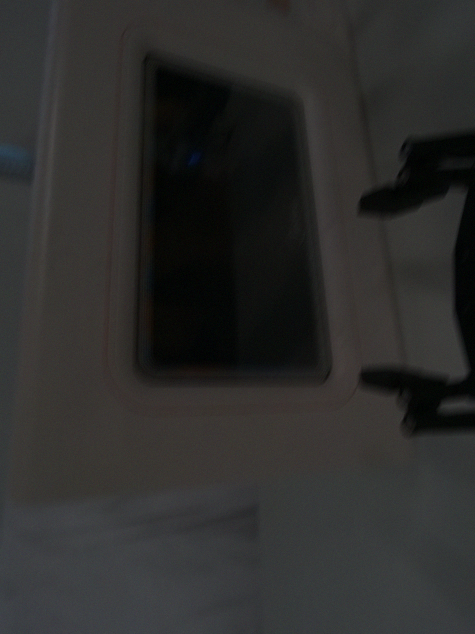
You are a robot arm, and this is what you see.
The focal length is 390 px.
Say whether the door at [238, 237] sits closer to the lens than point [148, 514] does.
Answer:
yes
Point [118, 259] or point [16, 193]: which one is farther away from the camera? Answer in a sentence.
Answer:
From the camera's viewpoint, the farther of point [118, 259] and point [16, 193] is point [16, 193].
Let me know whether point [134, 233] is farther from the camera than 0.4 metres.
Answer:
no
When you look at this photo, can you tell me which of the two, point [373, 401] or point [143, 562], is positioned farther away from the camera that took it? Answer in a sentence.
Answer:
Out of point [373, 401] and point [143, 562], the one further from the camera is point [143, 562].
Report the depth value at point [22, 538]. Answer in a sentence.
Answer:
In camera coordinates, point [22, 538] has a depth of 0.466 metres.
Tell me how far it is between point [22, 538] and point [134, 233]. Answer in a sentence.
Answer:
Point [134, 233] lies at a distance from point [22, 538] of about 0.445 metres.
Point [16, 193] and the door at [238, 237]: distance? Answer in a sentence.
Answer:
distance from point [16, 193] to the door at [238, 237] is roughly 0.695 metres
